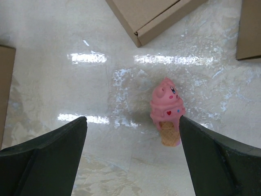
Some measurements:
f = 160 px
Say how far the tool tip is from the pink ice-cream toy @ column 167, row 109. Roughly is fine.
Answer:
~4 cm
